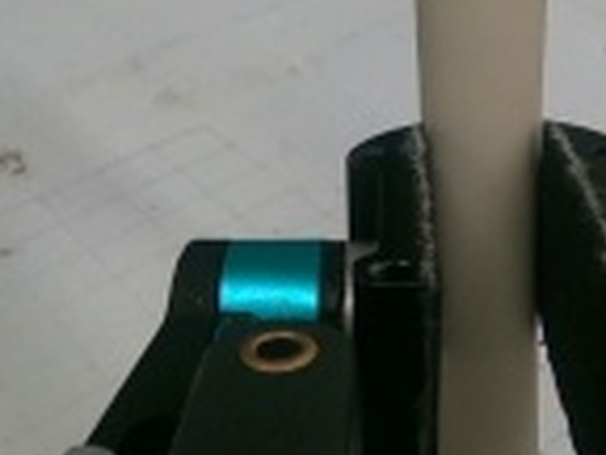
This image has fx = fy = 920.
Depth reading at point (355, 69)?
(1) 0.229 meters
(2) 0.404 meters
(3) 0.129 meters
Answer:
(2)
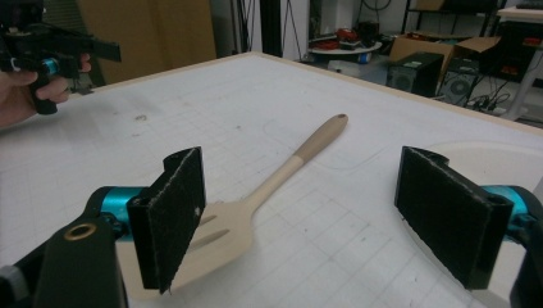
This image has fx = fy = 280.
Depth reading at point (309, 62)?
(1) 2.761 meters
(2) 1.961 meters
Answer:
(1)
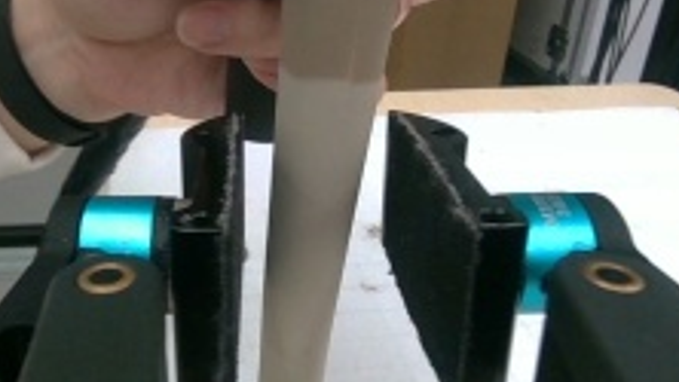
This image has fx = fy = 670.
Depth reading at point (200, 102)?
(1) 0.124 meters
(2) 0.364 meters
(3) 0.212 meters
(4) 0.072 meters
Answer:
(3)
